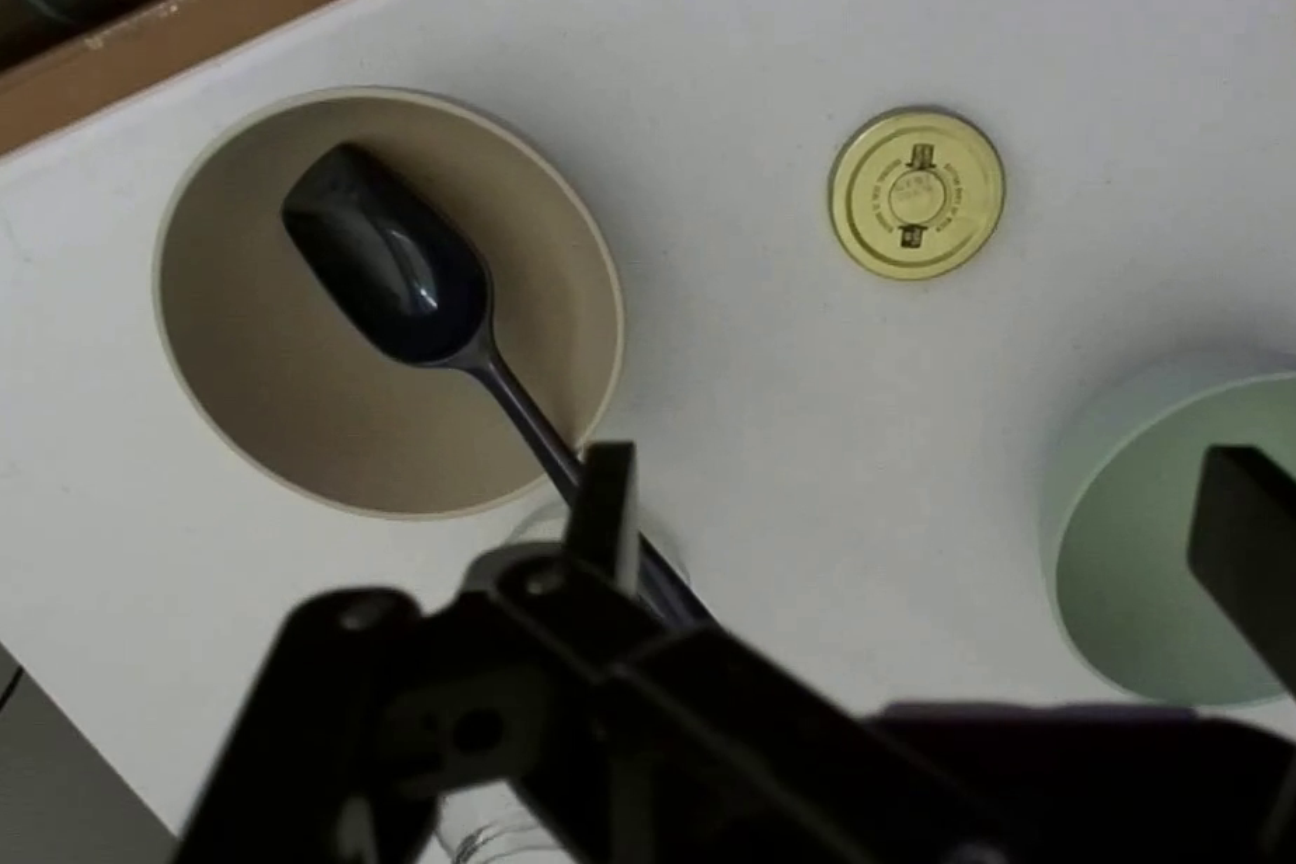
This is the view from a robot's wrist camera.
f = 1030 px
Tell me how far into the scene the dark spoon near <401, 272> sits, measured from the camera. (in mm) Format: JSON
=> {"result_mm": 359}
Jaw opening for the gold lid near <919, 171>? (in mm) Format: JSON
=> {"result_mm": 65}
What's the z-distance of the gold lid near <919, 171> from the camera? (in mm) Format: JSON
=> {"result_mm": 385}
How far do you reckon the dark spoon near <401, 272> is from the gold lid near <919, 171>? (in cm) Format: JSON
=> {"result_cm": 19.1}
